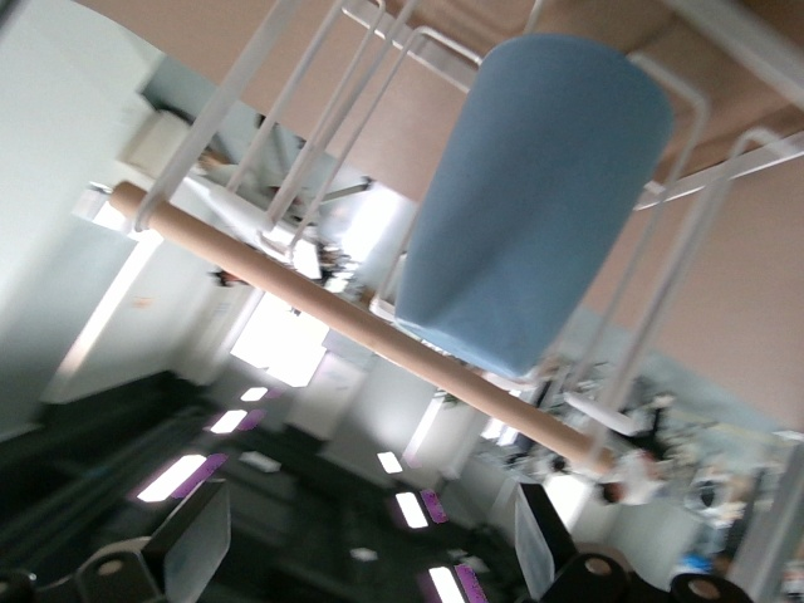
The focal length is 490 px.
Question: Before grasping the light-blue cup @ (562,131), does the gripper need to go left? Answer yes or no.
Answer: no

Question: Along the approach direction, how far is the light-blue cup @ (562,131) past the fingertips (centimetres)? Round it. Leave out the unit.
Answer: 1

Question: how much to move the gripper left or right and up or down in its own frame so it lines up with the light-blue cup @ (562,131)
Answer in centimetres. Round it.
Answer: 6 right, 12 up

